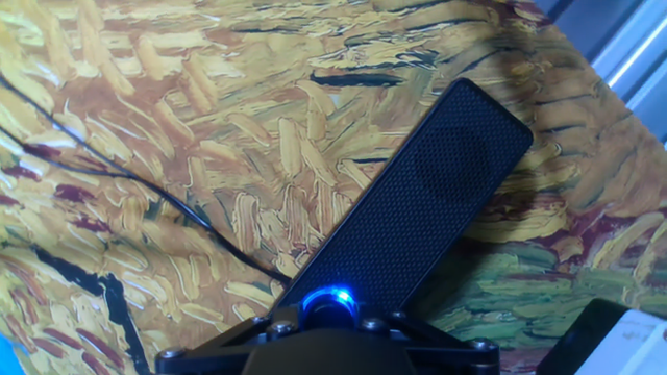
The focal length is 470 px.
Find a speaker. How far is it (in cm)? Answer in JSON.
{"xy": [434, 186], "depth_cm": 26.6}
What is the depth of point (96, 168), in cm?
31.3
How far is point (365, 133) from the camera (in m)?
0.320
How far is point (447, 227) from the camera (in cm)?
26.5
